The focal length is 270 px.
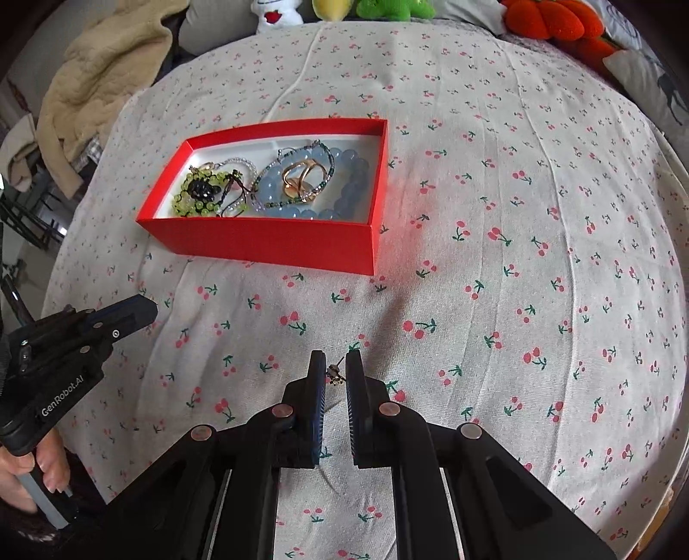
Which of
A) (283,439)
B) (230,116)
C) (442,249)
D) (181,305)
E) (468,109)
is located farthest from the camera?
(230,116)

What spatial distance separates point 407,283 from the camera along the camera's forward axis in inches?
6.30

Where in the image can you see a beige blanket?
[104, 65]

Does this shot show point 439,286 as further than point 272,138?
No

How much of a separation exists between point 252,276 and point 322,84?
0.263 m

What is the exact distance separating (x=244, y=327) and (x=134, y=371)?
119 mm

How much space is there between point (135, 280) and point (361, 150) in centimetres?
23.8

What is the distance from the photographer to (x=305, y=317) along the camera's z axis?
0.551 feet

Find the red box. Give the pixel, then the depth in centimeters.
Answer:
(276, 239), 15.2 centimeters

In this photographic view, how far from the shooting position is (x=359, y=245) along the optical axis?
0.459 feet

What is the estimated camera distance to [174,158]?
18.0cm

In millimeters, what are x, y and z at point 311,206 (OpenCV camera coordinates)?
(-15, -51, 153)

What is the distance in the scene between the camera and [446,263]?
0.158m

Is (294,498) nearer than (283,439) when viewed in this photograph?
No

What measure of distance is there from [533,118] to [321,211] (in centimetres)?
28.9

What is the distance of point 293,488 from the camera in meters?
0.118

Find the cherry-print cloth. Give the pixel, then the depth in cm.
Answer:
(517, 258), 15.0 cm

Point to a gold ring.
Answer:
(302, 177)

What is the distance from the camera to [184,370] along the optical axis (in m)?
0.168

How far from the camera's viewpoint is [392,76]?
0.778 feet

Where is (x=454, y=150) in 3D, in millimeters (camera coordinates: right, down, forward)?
(103, -124, 193)
